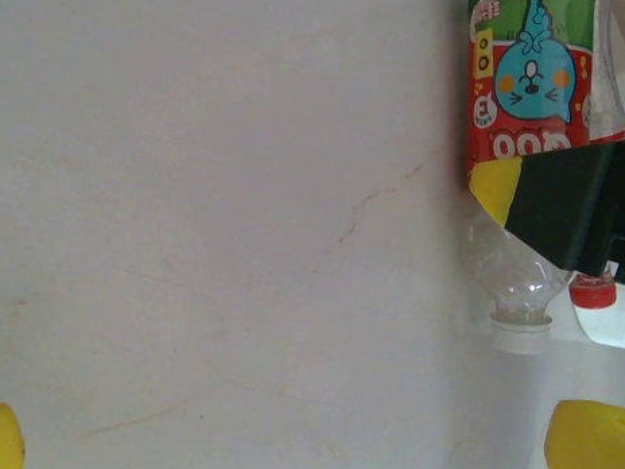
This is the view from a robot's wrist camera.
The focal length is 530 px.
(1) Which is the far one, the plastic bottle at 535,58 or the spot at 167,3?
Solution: plastic bottle at 535,58
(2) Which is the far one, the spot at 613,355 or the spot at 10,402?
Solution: spot at 613,355
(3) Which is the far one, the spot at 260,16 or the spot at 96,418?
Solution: spot at 260,16
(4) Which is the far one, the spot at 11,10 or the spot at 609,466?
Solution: spot at 11,10
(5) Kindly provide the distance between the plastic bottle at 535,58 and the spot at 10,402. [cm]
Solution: 25.8
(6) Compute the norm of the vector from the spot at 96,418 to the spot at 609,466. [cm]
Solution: 13.0
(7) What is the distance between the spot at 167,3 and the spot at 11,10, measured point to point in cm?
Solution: 5.0
